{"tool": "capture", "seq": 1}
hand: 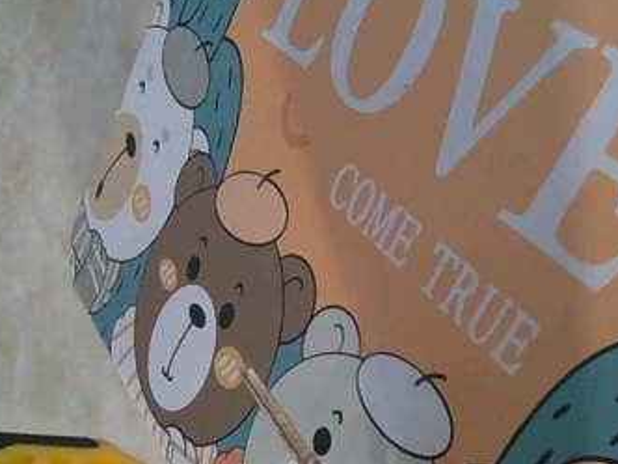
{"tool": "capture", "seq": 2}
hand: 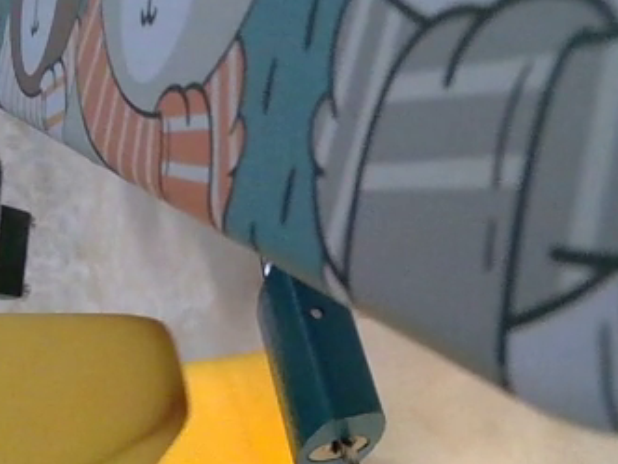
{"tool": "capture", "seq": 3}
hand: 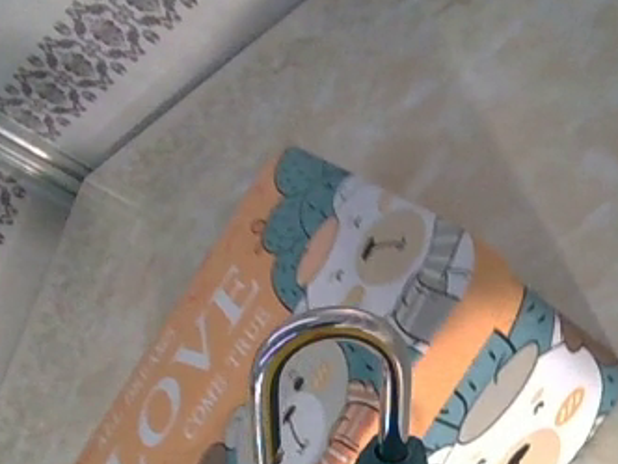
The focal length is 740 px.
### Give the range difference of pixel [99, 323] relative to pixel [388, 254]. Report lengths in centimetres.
36.2 cm

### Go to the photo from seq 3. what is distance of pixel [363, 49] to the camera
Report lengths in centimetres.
42.7 cm

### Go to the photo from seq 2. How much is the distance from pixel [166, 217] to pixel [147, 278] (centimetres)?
2.7 cm

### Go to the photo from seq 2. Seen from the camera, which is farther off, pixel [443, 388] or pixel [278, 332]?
Pixel [443, 388]

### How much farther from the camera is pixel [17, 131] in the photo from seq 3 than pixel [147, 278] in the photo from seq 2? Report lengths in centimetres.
53.8 cm

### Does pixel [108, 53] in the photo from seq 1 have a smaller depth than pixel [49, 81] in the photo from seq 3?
Yep

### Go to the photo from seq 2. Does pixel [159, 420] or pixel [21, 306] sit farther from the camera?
Pixel [21, 306]

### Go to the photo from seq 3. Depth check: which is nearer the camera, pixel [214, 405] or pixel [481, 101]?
Pixel [214, 405]

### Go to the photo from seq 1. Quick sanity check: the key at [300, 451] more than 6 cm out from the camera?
Yep

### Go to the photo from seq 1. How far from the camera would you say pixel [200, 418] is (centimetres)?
13.7 cm

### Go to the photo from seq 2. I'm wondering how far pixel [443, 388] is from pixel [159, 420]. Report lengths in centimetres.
6.7 cm

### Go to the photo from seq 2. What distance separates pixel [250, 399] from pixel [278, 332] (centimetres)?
3.6 cm

